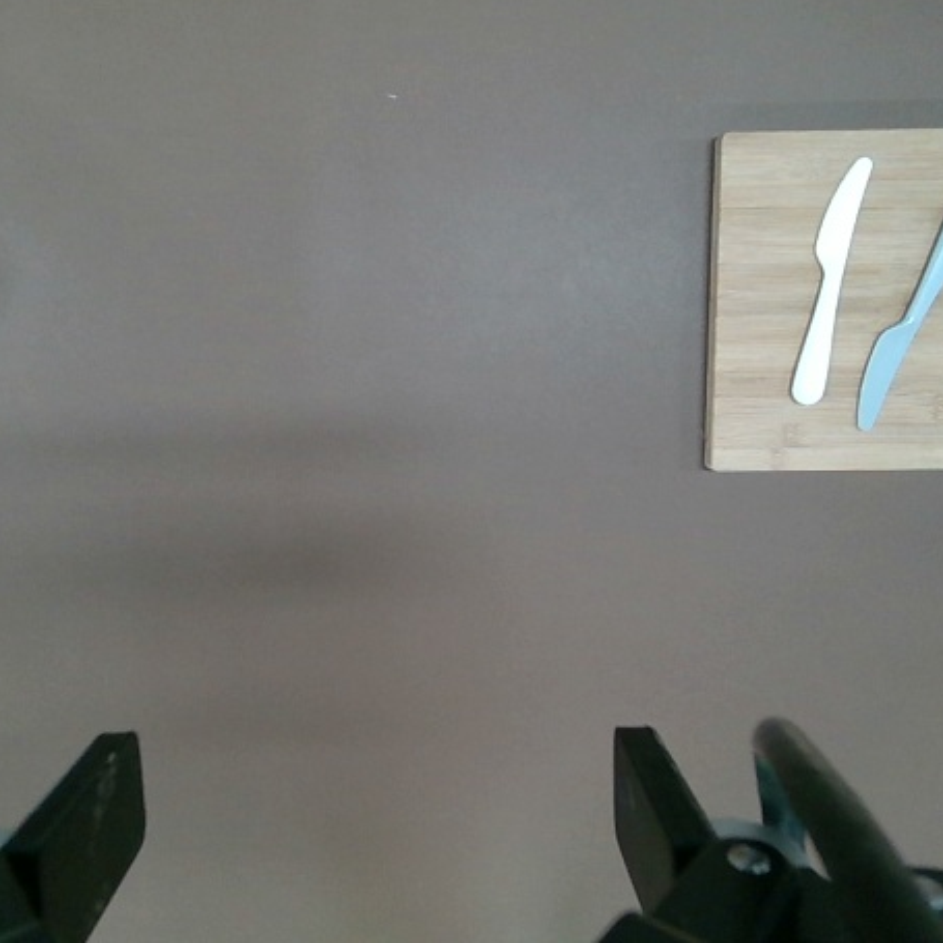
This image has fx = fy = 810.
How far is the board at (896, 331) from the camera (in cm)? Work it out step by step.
Physical size ≈ 23.6 cm
Edges: (896, 131), (896, 467)
Size in the image = 467 − 131 = 336 px
Depth = focal length × physical size / size in the image = 810 × 23.6 / 336 = 56.9 cm
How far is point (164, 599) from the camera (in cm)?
61.8
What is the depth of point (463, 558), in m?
0.61
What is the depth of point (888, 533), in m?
0.60
